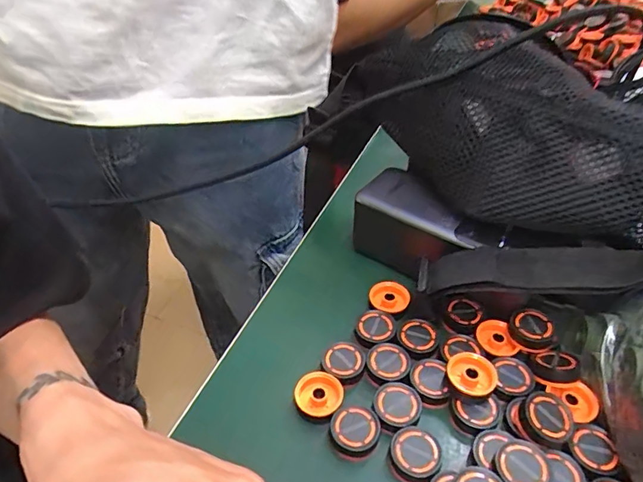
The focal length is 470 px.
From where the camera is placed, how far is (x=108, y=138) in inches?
16.60

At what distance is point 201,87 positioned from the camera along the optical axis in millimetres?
394

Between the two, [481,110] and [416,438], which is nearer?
[416,438]

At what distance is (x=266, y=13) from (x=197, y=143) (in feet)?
0.429

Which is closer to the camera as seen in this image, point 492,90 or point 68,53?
point 492,90

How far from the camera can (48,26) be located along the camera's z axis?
1.085 feet

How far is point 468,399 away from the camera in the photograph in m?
0.250

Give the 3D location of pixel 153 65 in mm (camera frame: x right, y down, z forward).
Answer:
(-132, -138, 372)

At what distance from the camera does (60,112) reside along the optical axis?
0.367 meters

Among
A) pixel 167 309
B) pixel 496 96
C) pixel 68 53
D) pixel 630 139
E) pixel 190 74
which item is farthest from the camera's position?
pixel 167 309

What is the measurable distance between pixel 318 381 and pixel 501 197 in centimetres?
15.2

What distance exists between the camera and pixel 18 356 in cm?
28.9

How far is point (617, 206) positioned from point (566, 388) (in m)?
0.101

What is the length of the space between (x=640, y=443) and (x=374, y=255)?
185 mm

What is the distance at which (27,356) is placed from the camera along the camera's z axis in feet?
0.960

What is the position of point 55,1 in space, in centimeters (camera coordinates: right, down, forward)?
(-18.1, -16.3, 32.3)

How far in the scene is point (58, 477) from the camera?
0.594 ft

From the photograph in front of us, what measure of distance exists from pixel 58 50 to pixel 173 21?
8.4 centimetres

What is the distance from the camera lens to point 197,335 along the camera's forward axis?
1275 mm

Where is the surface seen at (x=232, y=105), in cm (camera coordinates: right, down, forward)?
(-7.6, -11.7, 40.8)

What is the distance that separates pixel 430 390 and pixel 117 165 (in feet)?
1.140

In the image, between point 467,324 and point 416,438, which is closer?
point 416,438

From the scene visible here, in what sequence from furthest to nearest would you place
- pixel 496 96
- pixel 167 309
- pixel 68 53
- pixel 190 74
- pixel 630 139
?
pixel 167 309 > pixel 190 74 > pixel 68 53 > pixel 496 96 > pixel 630 139
